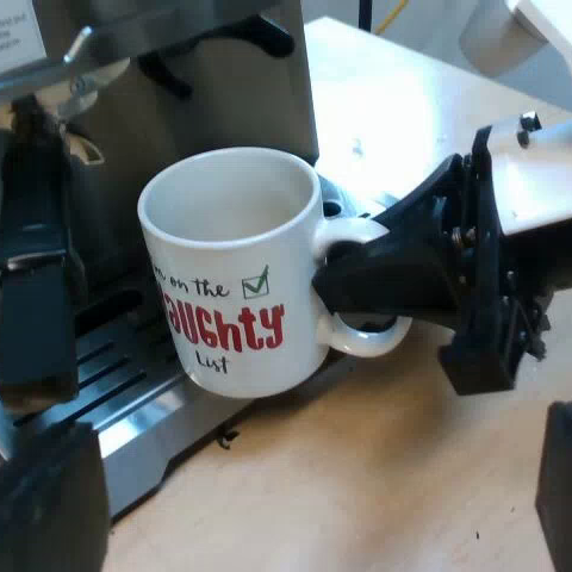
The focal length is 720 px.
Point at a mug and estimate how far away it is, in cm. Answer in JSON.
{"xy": [224, 274], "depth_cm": 29.6}
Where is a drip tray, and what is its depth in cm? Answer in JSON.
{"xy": [129, 412], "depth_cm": 36.1}
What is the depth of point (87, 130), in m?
0.388
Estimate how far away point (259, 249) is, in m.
0.289
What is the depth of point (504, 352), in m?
0.232
